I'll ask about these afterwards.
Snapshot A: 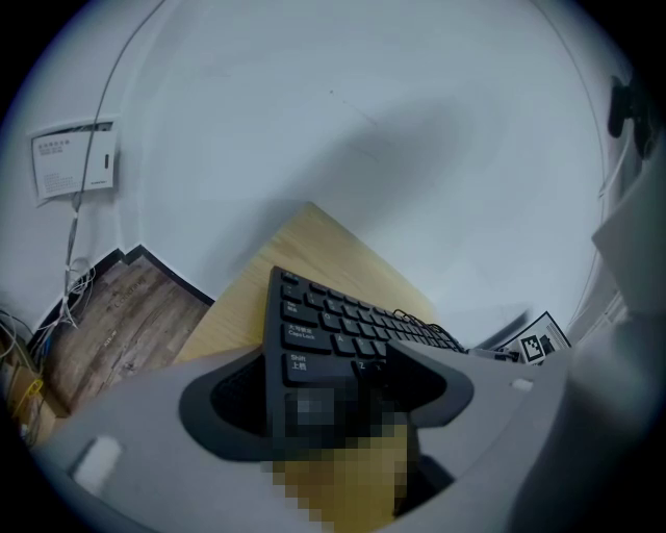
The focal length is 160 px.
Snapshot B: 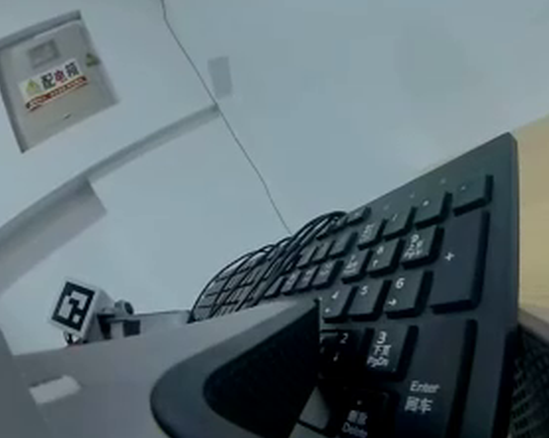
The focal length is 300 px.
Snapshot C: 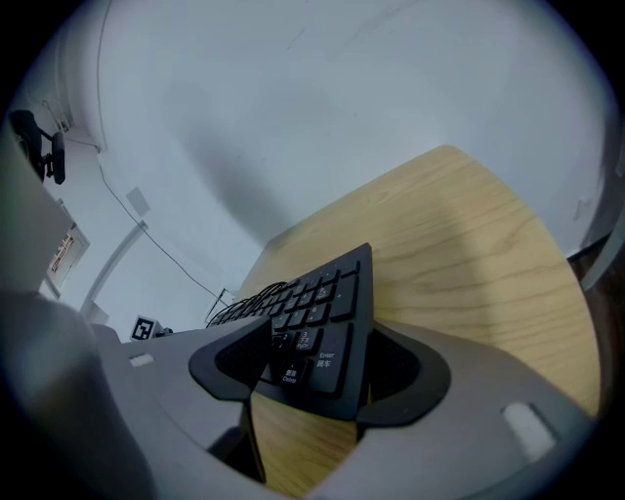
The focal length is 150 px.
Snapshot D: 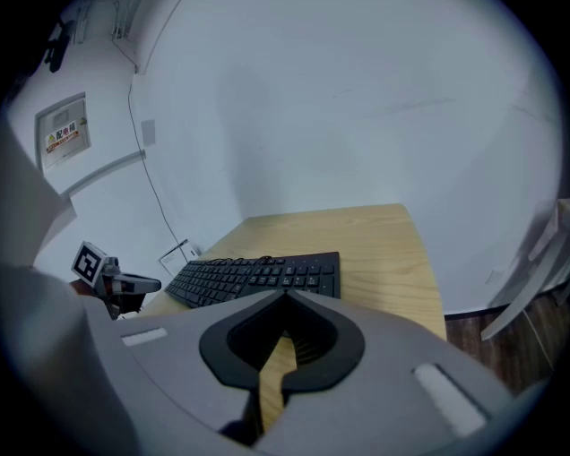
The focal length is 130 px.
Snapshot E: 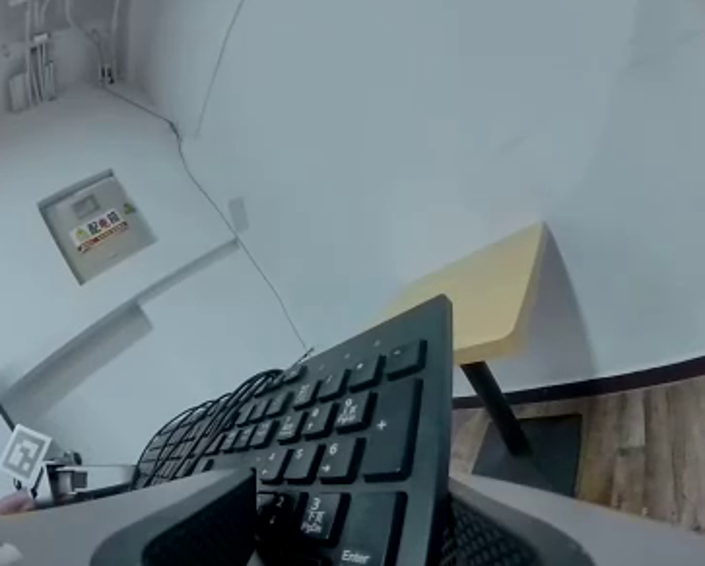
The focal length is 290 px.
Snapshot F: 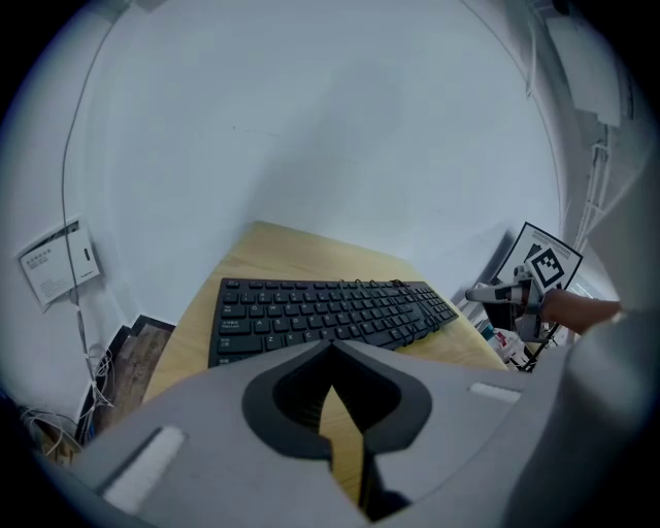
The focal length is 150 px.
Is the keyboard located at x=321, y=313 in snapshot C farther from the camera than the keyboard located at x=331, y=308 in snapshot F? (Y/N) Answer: N
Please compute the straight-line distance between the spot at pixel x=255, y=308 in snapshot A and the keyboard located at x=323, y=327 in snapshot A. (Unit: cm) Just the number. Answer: 5.8
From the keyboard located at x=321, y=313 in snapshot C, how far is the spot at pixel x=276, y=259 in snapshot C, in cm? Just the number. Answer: 25.3
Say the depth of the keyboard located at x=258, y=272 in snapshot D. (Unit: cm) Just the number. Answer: 20.7
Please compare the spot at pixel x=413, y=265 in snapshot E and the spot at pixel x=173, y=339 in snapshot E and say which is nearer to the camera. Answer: spot at pixel x=413, y=265 in snapshot E
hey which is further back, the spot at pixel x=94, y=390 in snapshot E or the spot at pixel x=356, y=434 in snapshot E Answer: spot at pixel x=94, y=390 in snapshot E
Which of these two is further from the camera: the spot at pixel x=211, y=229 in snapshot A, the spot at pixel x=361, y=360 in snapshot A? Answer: spot at pixel x=211, y=229 in snapshot A
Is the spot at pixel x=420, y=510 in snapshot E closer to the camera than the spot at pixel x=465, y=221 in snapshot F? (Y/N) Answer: Y
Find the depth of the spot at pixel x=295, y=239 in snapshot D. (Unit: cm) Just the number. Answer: 30.3
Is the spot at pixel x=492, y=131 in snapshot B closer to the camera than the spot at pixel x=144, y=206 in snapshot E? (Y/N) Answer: Y
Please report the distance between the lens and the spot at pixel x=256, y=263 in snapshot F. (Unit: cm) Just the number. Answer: 24.6
